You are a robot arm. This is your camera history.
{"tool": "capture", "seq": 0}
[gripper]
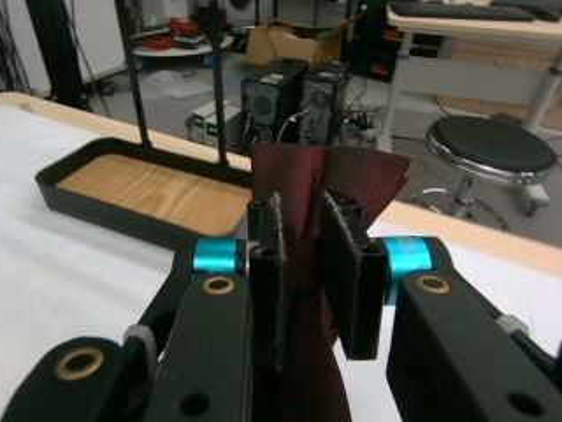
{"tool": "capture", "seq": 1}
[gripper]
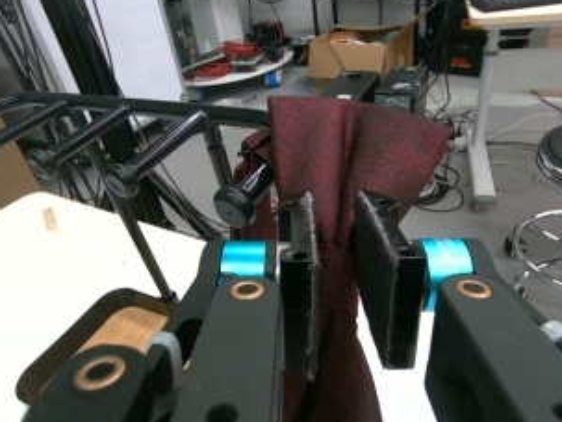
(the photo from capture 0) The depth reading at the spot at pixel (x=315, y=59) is 2377 mm.
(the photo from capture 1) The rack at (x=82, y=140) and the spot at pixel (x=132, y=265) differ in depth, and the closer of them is the rack at (x=82, y=140).
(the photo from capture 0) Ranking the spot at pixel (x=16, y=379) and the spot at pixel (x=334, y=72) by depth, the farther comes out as the spot at pixel (x=334, y=72).
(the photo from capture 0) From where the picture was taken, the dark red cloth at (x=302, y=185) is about 134 mm away.
